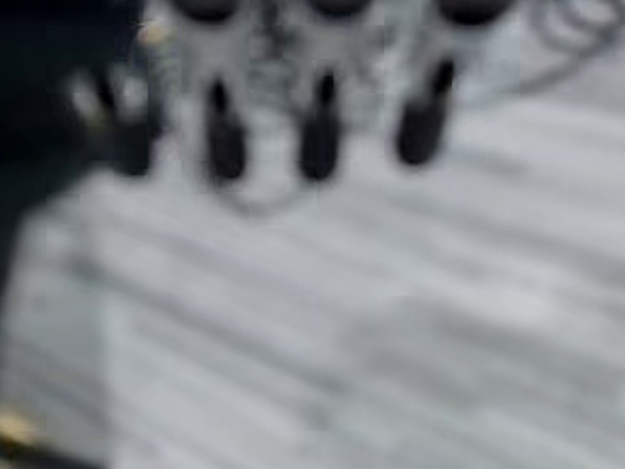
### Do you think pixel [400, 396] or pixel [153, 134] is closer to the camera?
Pixel [153, 134], it seems.

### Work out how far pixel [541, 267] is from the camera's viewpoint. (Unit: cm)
About 69.2 centimetres.

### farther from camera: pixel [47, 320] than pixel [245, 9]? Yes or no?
Yes.

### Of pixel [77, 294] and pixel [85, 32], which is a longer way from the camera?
Pixel [77, 294], it's more distant.

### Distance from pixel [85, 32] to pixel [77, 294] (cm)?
Roughly 83.2 centimetres.

